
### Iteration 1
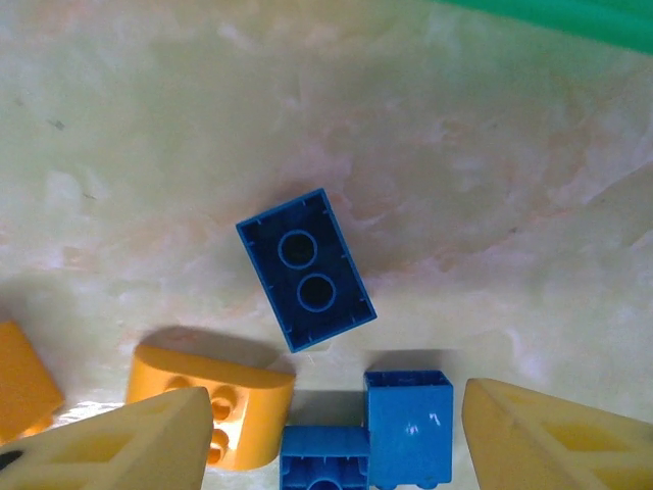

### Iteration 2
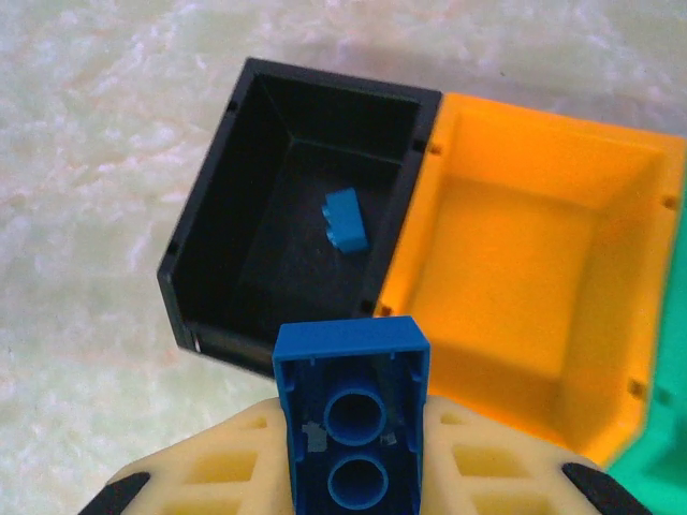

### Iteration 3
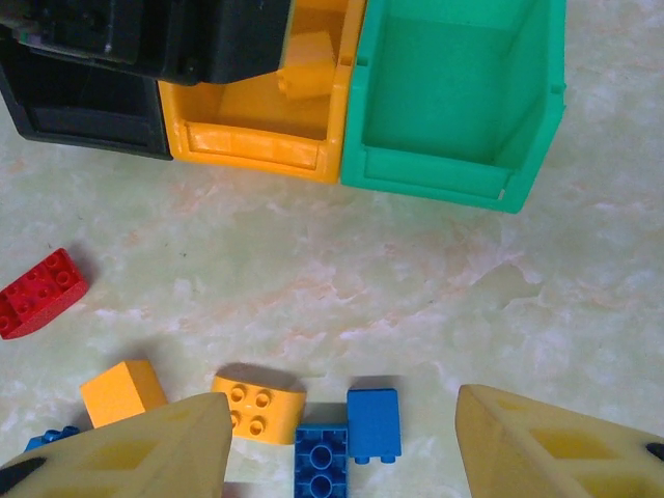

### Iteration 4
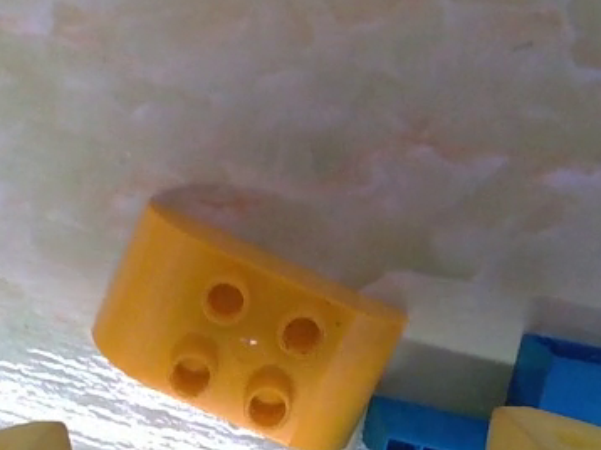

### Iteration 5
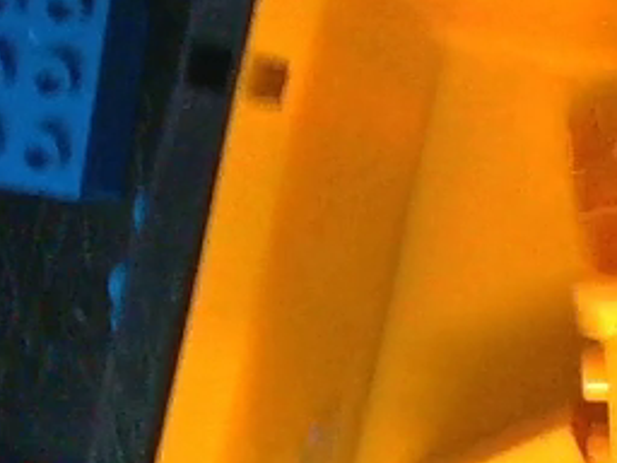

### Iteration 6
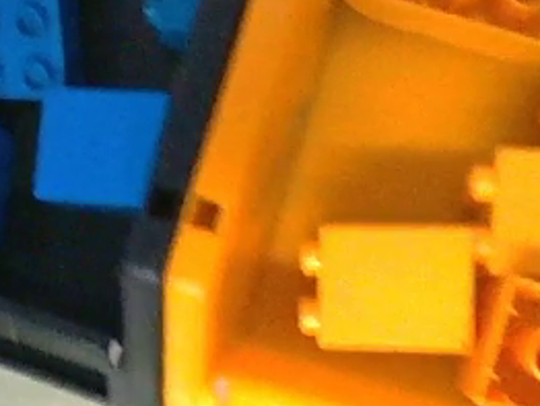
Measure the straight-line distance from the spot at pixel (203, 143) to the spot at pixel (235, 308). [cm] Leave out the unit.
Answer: 5.2
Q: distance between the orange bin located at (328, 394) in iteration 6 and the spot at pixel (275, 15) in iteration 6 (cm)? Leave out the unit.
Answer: 9.3
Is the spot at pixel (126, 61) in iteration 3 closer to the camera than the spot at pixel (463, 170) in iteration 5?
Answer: yes
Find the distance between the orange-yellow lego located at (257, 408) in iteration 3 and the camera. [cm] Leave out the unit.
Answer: 24.7
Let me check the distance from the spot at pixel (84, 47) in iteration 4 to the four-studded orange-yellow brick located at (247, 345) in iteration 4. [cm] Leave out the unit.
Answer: 7.3
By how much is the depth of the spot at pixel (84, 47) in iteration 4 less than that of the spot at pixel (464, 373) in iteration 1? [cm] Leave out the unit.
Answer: 2.2
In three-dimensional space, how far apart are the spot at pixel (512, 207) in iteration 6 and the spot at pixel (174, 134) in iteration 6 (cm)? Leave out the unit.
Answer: 9.0
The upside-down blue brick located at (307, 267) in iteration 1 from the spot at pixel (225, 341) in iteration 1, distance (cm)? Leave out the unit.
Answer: 4.9
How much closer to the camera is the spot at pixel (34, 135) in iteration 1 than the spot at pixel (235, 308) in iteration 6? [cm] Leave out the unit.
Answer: 5.8
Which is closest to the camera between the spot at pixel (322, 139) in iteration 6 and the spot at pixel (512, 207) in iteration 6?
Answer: spot at pixel (512, 207) in iteration 6
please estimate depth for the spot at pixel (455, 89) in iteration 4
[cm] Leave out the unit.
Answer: 14.4
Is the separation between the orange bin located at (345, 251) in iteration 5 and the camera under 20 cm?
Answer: yes
